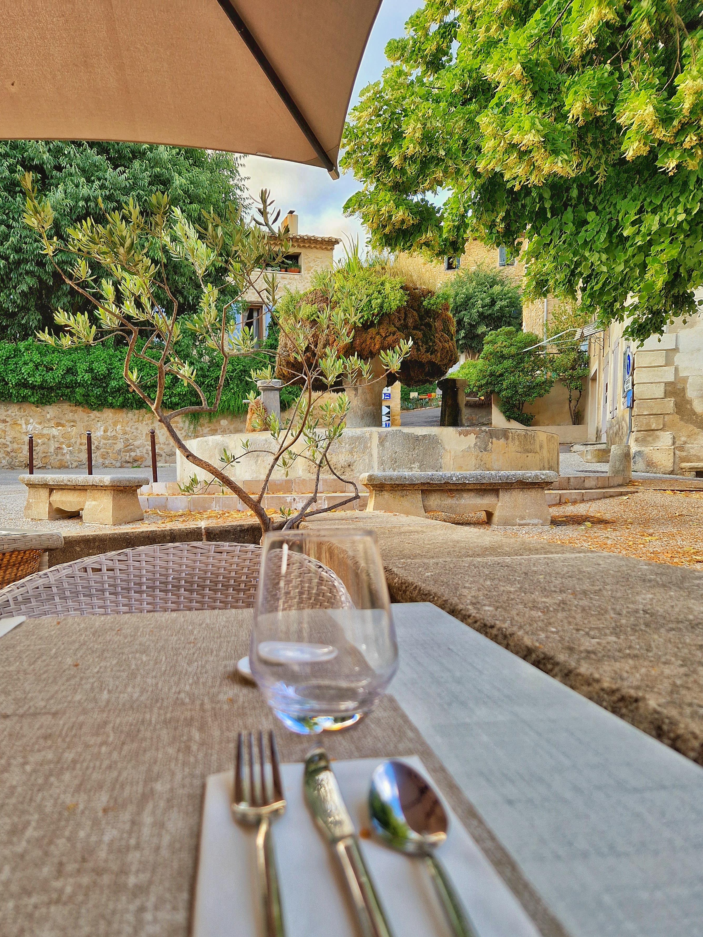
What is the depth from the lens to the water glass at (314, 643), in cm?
43.0
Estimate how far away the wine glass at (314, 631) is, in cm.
43.0
